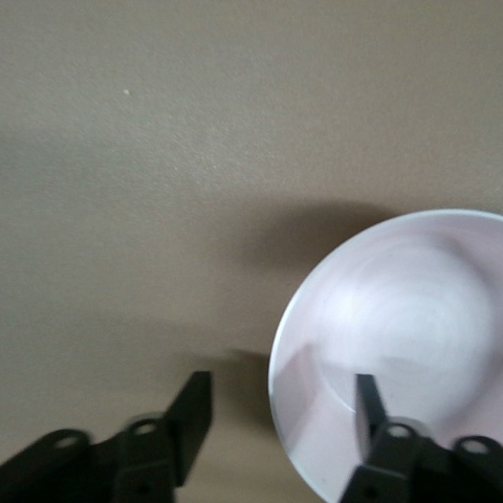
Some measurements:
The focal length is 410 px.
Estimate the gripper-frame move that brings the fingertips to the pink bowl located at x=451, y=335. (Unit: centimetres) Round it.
Right 7 centimeters, up 3 centimeters, forward 2 centimeters

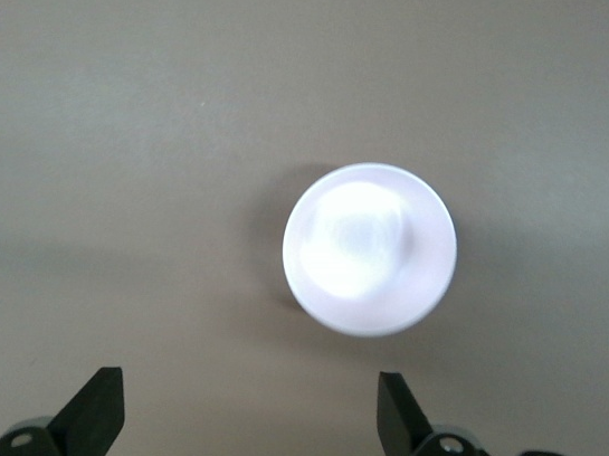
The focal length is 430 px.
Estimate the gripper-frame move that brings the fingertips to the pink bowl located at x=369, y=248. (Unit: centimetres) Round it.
Right 8 centimeters, up 4 centimeters, forward 17 centimeters

